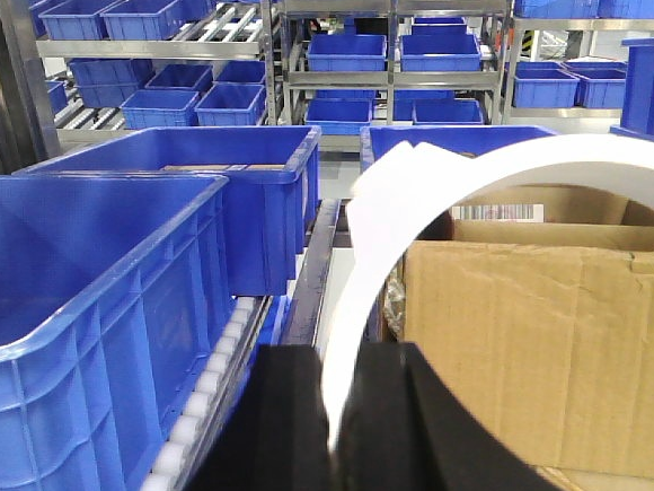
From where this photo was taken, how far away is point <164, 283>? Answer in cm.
around 45.5cm
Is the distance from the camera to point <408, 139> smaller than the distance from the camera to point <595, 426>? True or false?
false
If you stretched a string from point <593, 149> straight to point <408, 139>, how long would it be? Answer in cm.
around 92.8cm
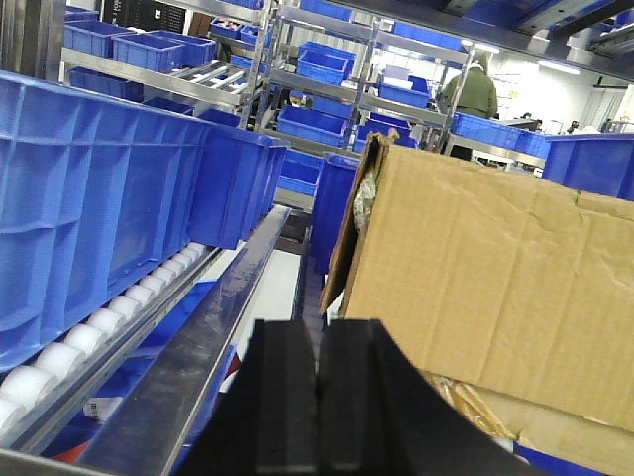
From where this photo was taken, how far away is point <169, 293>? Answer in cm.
around 51.6cm
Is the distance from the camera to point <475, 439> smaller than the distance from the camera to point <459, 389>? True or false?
true
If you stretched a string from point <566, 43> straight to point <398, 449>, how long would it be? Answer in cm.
around 104.7cm
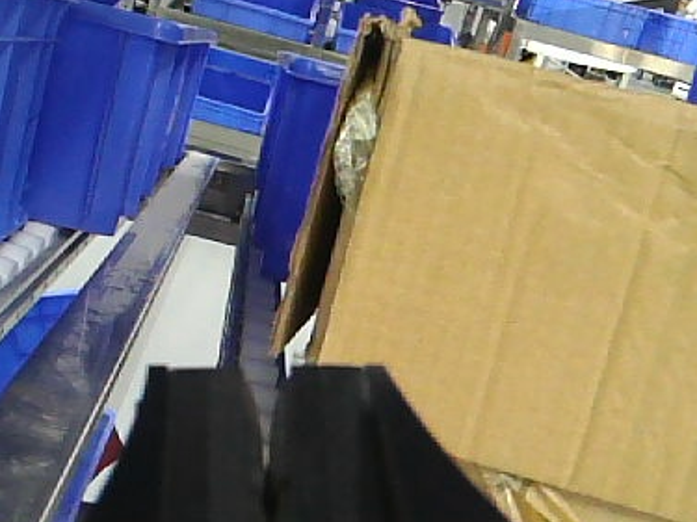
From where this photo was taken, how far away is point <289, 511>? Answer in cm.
around 9.0cm
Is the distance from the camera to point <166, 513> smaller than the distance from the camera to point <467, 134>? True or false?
true
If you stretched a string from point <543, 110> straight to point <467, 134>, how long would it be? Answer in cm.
around 2.9cm
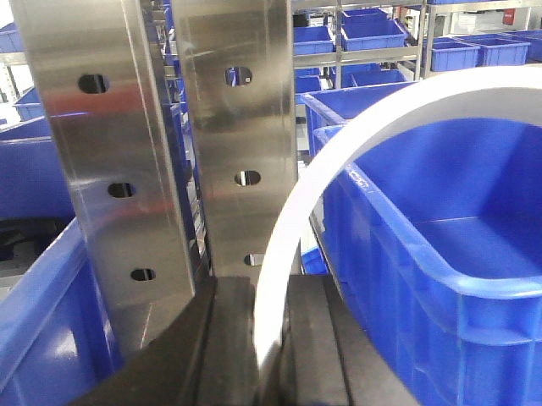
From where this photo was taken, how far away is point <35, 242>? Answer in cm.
around 53.6cm
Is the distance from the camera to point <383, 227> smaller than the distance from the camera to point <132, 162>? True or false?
false
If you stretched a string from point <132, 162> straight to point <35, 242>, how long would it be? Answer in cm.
around 42.2cm
